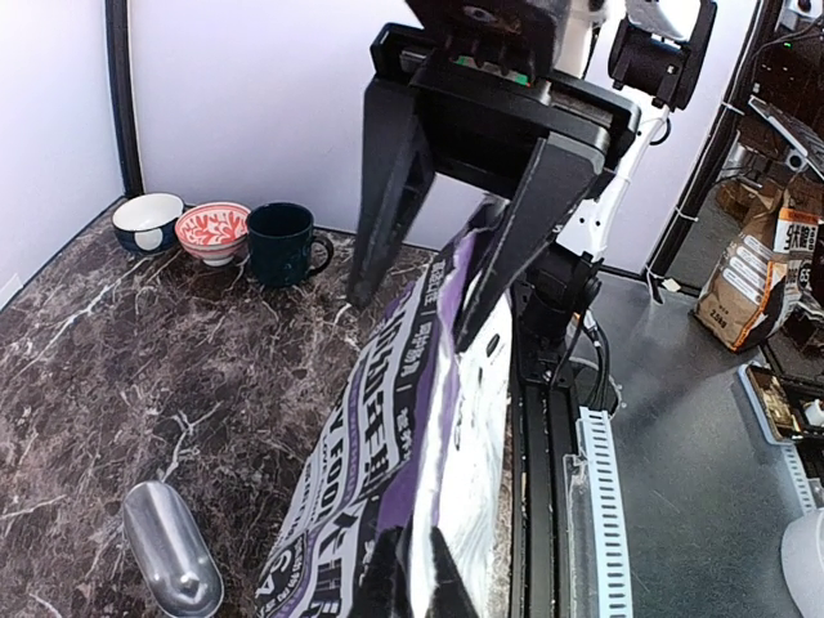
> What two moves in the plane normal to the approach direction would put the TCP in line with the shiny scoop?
Shift it 17.3 centimeters to the left and 20.3 centimeters down.
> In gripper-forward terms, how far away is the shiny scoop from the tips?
Around 10.2 centimeters forward.
